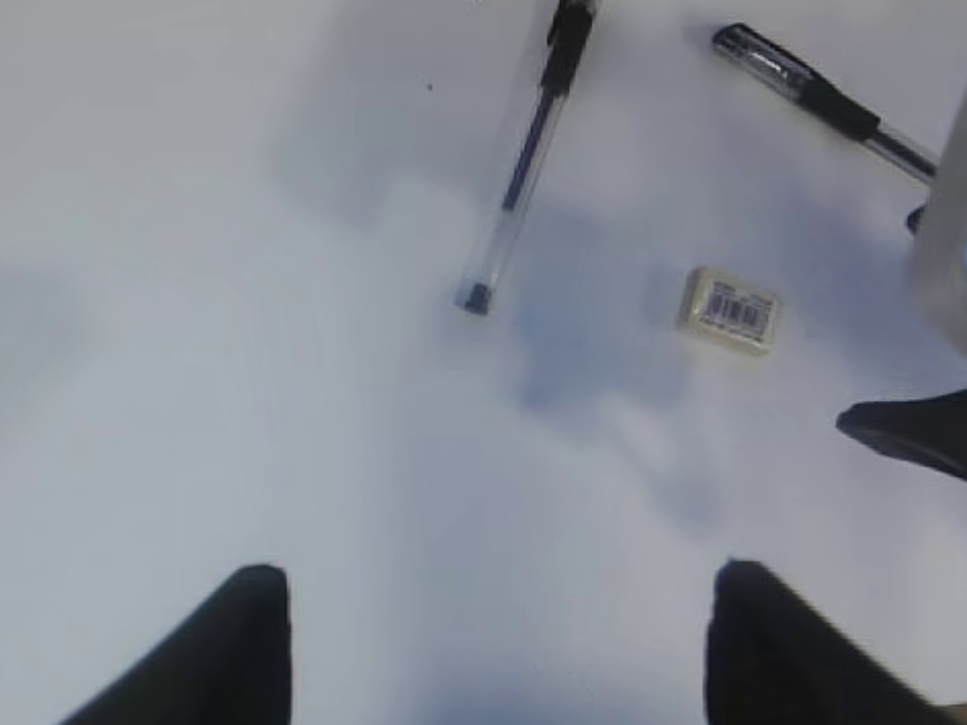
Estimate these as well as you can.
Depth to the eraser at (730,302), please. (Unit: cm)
35.1 cm.
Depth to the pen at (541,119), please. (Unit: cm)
34.9 cm.
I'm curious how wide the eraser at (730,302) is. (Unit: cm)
Somewhere near 2.3 cm.
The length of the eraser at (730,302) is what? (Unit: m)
0.035 m, roughly.
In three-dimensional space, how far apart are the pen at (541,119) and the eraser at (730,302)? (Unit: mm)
approx 91 mm
